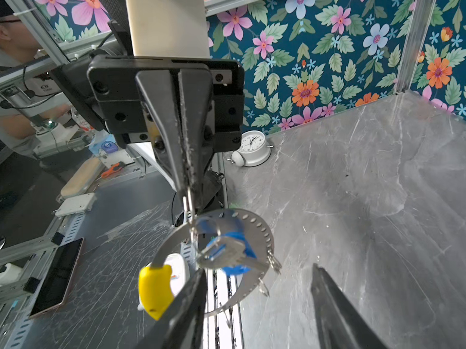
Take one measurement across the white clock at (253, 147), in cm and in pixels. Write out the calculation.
Physical size ~ 11.7 cm
Endpoints: (244, 165), (262, 133)
Size in the image = sqrt((262 - 244)**2 + (165 - 133)**2) = 37 px
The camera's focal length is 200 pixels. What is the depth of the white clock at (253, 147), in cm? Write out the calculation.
Distance = focal length * physical size / size in the image = 200 * 11.7 / 37 = 63.2 cm
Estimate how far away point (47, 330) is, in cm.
42.9
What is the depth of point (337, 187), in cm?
52.3
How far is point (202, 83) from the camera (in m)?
0.127
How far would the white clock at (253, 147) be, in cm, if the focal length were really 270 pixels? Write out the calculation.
Distance = focal length * physical size / size in the image = 270 * 11.7 / 37 = 85.4 cm
